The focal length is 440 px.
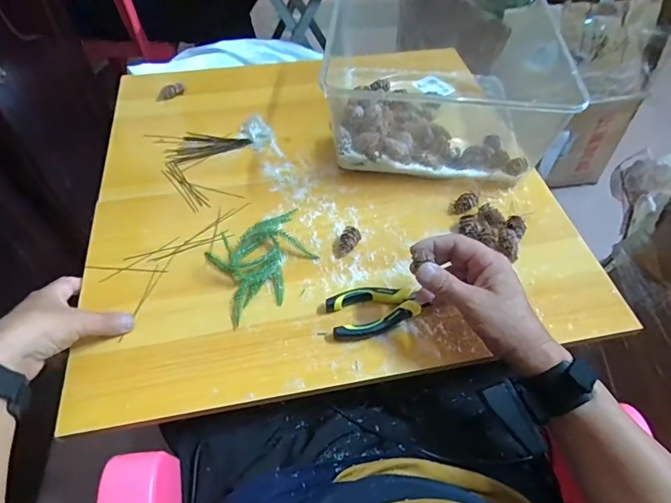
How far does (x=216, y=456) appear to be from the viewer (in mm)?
439

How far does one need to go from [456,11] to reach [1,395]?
3.496 feet

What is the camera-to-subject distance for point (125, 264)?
0.513 m

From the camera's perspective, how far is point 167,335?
45.7 cm

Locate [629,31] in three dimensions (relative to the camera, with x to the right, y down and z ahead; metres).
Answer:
(0.687, -0.514, 1.026)

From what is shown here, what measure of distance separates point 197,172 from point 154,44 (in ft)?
2.460

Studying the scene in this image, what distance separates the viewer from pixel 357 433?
0.461 meters

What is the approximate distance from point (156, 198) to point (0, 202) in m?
0.358

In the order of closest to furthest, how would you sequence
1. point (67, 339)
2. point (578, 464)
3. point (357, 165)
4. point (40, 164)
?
point (578, 464), point (67, 339), point (357, 165), point (40, 164)

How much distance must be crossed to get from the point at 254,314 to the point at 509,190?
37.8 cm

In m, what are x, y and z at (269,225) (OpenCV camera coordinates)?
(-0.079, -0.031, 0.522)

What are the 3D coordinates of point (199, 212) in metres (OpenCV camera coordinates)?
(-0.175, -0.050, 0.564)

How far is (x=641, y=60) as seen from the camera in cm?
107.5

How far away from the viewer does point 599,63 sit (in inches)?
40.46

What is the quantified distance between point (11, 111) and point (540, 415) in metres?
0.875

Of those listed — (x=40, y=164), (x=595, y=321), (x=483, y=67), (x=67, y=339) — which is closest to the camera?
(x=67, y=339)

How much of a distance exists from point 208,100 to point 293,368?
47.3cm

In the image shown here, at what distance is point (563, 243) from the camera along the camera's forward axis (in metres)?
0.541

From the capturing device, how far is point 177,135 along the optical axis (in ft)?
2.125

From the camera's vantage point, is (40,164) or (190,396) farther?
(40,164)

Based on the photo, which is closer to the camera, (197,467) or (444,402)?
(197,467)

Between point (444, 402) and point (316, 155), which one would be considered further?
point (316, 155)

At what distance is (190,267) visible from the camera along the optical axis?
1.673 ft
